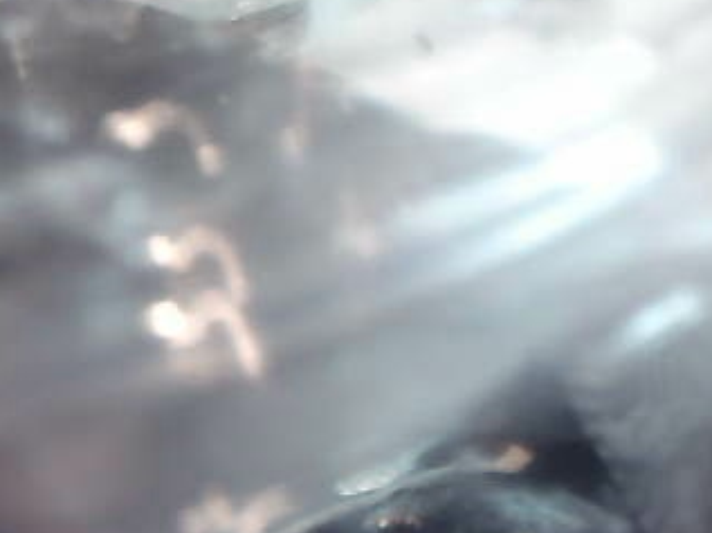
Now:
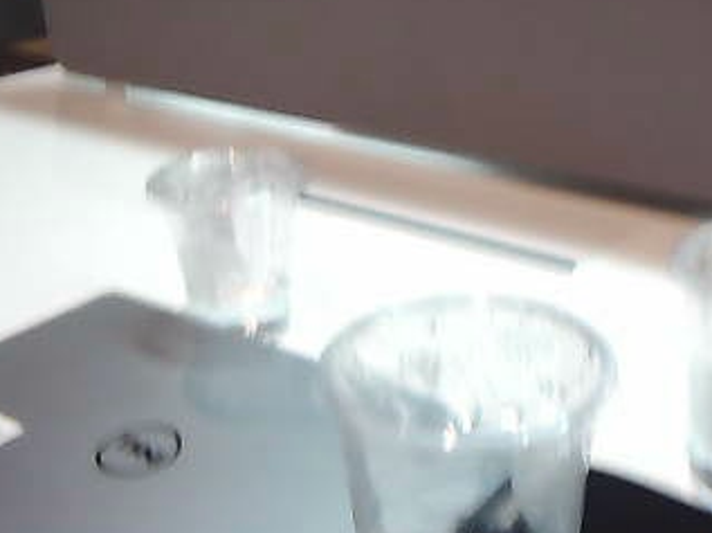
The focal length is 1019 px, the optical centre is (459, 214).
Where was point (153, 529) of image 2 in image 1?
out of view
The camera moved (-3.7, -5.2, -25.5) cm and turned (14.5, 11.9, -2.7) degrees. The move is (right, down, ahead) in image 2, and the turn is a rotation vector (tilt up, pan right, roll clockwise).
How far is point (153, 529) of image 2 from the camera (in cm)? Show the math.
Same point in image 1: out of view, so can't triangulate
Depth ≈ 44.6 cm
